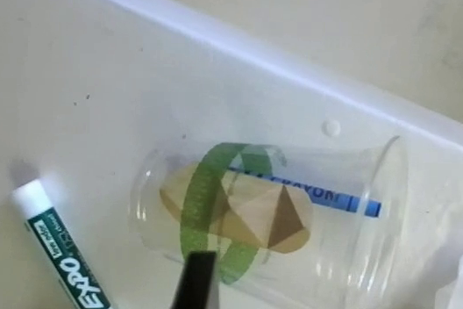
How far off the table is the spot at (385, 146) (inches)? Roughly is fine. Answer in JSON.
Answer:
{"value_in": 0}
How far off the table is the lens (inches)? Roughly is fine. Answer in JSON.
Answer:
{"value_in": 12}
